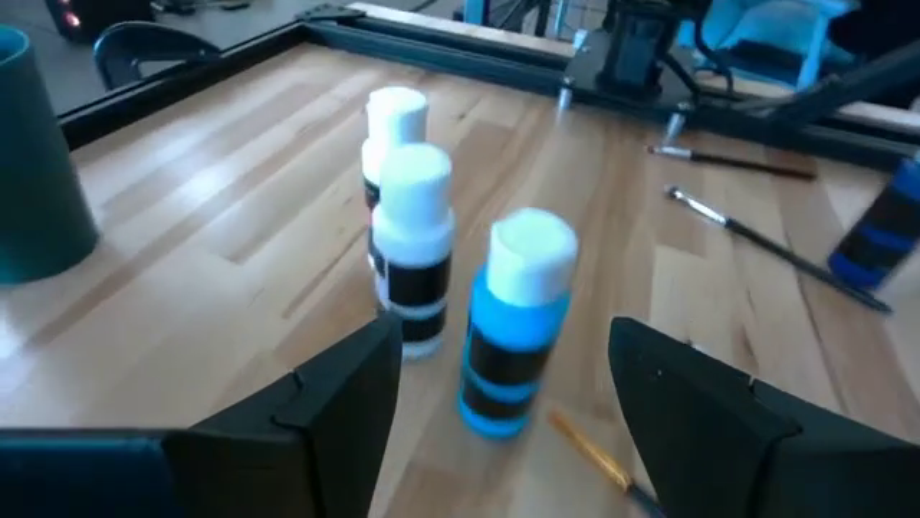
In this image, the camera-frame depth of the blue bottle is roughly 0.151 m.
